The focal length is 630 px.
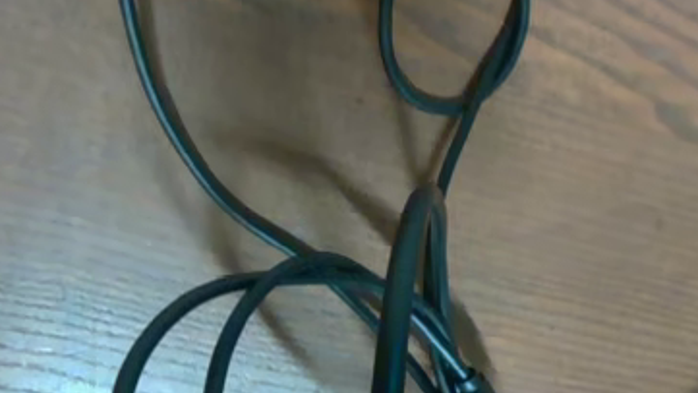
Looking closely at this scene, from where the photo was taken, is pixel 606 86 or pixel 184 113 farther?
pixel 606 86

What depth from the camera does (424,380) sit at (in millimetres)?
228

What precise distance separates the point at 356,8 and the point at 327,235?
0.080 m

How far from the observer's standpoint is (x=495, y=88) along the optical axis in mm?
239

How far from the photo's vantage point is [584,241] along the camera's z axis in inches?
9.79

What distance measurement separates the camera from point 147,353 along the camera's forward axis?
0.213 metres

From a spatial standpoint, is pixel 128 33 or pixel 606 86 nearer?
pixel 128 33

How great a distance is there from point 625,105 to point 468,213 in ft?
0.262

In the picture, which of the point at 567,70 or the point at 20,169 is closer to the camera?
the point at 20,169

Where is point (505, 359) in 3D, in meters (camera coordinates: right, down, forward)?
(0.062, 0.064, 0.242)

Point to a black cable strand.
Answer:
(408, 293)

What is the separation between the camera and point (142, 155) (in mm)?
213

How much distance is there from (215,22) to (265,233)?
7.3 cm

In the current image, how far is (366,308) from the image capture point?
0.744ft

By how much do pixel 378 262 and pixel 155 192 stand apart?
81 mm

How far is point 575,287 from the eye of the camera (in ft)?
0.813

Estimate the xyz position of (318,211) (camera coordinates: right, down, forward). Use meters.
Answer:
(-0.011, 0.006, 0.225)

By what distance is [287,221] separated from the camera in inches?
8.78
